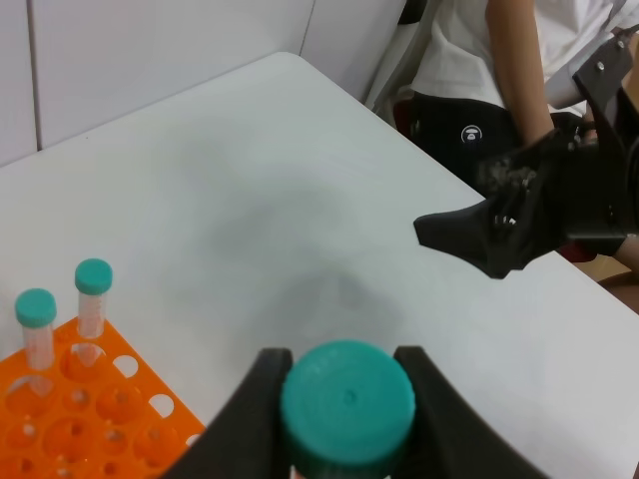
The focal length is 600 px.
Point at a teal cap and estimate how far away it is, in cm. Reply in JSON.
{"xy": [346, 404], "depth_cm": 9.3}
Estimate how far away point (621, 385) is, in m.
0.547
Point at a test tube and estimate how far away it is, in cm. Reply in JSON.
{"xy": [94, 273], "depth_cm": 33.7}
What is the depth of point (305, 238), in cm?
53.8
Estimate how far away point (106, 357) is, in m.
0.381
